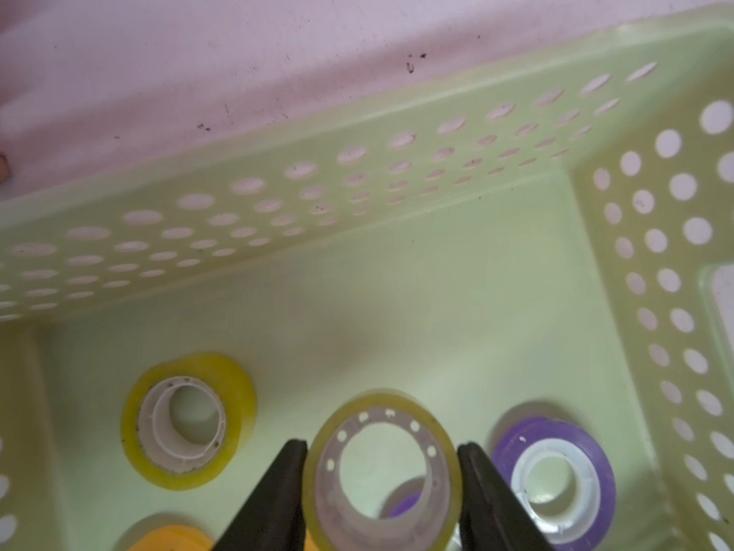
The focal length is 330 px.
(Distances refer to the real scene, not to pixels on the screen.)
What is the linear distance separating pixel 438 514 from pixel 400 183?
0.326 ft

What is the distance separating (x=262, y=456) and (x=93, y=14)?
0.731 ft

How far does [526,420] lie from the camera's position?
15.2cm

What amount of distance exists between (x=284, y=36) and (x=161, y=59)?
0.063 metres

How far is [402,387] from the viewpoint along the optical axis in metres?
0.155

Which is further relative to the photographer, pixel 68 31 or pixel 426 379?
pixel 68 31

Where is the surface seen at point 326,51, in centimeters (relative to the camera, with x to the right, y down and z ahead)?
(-2.0, -10.7, 17.1)

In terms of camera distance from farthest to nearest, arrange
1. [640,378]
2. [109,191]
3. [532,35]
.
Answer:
[532,35]
[640,378]
[109,191]

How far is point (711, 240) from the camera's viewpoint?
103 mm

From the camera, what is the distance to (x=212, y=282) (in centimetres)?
16.1

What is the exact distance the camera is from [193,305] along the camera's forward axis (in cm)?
16.1

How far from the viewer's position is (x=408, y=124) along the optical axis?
0.288 ft

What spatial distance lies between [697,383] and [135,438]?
8.68 inches

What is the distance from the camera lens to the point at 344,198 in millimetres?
122

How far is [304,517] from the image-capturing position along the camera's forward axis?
0.278ft

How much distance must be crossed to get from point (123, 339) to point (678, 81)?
23.7cm

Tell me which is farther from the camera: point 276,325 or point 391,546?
point 276,325

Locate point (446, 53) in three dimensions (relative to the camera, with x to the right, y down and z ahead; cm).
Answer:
(4.1, -10.7, 16.8)

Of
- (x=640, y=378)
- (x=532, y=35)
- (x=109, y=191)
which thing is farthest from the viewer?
(x=532, y=35)

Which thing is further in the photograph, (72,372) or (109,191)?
(72,372)

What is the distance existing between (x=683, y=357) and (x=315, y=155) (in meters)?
0.153

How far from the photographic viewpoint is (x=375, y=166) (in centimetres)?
10.5

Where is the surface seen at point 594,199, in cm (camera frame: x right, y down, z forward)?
(10.5, -3.3, 14.6)
